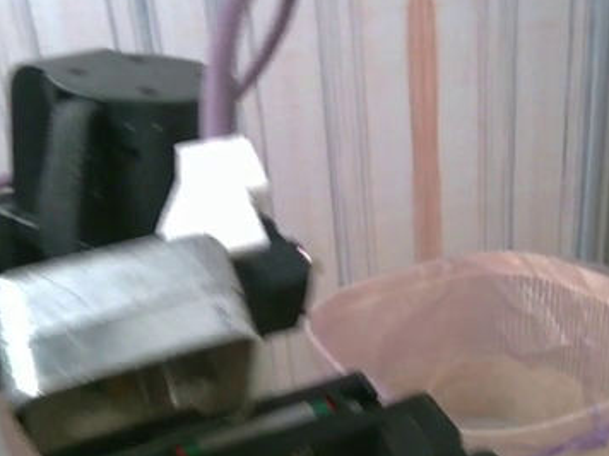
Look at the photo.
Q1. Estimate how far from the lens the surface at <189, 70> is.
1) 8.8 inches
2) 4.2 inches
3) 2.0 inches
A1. 1)

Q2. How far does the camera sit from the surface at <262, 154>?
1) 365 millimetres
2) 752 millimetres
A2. 2)

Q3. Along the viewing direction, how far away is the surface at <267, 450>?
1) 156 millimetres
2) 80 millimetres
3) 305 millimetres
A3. 1)

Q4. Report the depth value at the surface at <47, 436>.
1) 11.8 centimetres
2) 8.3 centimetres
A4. 1)

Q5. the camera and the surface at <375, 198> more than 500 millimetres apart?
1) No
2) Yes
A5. 2)

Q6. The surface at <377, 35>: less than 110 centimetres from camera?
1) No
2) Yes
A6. 2)

